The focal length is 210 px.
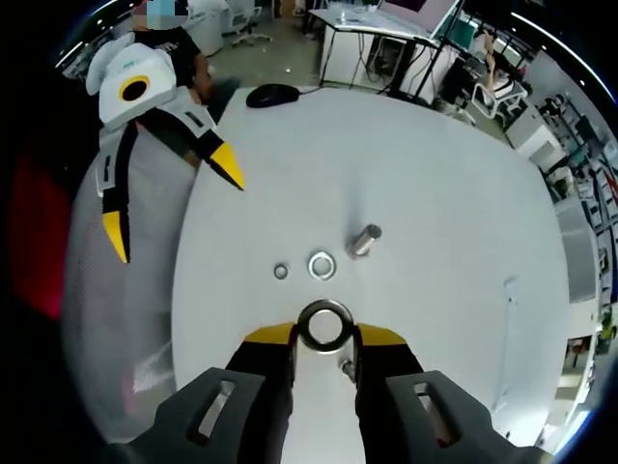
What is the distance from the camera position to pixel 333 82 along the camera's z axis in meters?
1.498

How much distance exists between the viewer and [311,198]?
281mm

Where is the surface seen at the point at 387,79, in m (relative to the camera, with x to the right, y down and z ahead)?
(0.741, -1.620, 1.581)

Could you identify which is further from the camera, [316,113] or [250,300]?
[316,113]

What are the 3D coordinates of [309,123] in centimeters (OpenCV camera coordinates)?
(-1.2, -20.4, 33.3)

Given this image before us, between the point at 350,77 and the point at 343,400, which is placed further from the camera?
the point at 350,77

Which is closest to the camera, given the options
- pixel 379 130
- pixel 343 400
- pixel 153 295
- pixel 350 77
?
pixel 343 400

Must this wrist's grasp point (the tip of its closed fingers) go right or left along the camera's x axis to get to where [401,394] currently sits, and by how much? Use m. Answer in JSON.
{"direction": "right", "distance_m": 0.022}

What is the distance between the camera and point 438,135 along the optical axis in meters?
0.360

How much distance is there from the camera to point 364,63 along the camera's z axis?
4.558 ft

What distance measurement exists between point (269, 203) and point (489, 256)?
1.275 ft

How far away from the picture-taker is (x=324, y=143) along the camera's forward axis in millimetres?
317

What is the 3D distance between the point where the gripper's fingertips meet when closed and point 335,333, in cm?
11.6

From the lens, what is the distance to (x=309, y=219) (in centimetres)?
27.1

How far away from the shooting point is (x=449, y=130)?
37.6cm

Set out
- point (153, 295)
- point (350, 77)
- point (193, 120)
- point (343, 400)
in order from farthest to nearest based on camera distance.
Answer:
point (350, 77) → point (153, 295) → point (343, 400) → point (193, 120)

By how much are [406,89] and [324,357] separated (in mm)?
2038

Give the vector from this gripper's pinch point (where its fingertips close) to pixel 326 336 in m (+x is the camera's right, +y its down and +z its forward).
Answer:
(0.009, 0.059, 0.098)

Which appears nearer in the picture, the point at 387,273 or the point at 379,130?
the point at 387,273

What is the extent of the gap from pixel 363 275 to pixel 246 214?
0.175 meters

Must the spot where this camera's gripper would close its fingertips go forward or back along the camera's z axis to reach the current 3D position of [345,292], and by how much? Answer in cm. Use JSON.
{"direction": "forward", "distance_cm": 11.8}

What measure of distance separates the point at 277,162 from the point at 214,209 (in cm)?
11.7

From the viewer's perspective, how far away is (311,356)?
0.214 metres

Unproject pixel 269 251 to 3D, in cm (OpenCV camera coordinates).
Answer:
(-5.8, 2.0, 25.3)

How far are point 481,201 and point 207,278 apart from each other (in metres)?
0.499

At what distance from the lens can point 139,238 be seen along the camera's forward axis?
21.6cm

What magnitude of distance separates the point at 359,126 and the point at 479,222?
29.2 centimetres
